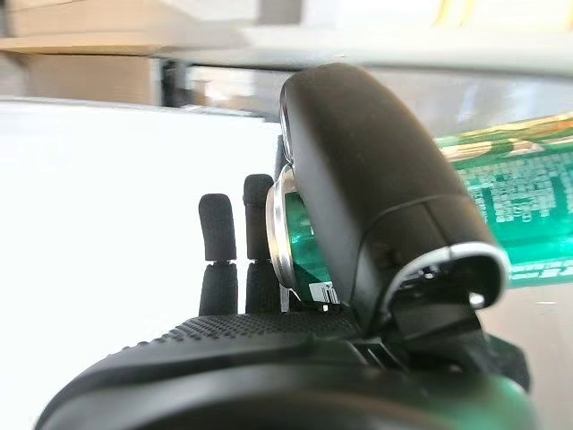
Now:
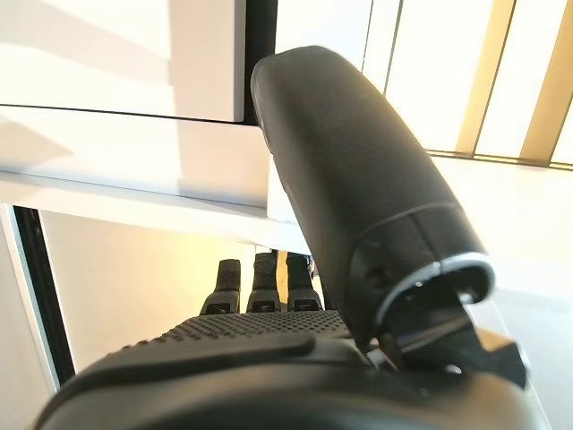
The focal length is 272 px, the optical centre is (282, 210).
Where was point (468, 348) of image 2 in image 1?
on the gripper
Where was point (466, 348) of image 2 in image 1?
on the gripper
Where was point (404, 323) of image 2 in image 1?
on the gripper
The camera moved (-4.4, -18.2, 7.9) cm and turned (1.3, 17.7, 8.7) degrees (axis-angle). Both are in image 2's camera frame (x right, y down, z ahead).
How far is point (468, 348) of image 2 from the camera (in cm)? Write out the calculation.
Same point in image 1: it moves with the camera, so can't triangulate
Depth ≈ 4.8 cm
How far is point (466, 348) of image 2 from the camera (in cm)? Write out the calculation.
Same point in image 1: it moves with the camera, so can't triangulate
Depth ≈ 4.8 cm
